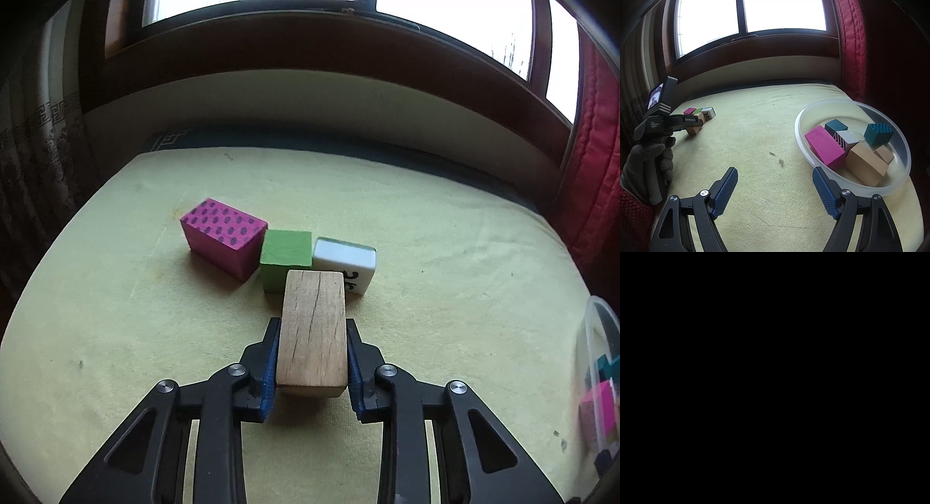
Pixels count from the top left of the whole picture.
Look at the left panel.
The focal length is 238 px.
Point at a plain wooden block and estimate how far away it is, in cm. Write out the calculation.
Pixel: (313, 329)
Edge pixels: (280, 333), (346, 334)
Apparent span = sqrt((346 - 280)^2 + (334 - 333)^2) = 66 px
True span: about 2.9 cm
Depth = focal length * true span / apparent span = 238 * 2.9 / 66 = 10.5 cm
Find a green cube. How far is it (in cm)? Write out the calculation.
Pixel: (285, 258)
Edge pixels: (284, 285), (288, 230)
Apparent span = sqrt((288 - 284)^2 + (285 - 230)^2) = 55 px
True span: about 3.3 cm
Depth = focal length * true span / apparent span = 238 * 3.3 / 55 = 14.3 cm
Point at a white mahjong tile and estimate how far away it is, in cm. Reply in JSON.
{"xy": [345, 262], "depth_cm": 13.6}
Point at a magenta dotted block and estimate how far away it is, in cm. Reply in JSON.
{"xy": [223, 237], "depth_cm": 13.8}
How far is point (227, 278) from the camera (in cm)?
15.4
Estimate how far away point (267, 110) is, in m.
0.34
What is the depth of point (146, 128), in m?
0.34
